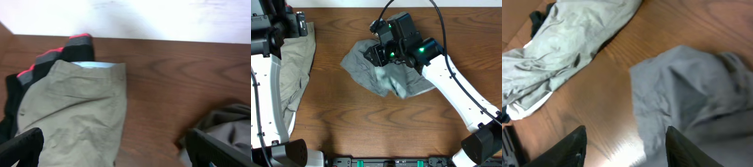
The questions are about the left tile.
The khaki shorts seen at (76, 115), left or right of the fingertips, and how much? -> left: 99 millimeters
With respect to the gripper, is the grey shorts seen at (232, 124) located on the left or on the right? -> right
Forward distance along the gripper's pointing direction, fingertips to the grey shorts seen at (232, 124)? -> 208 millimeters
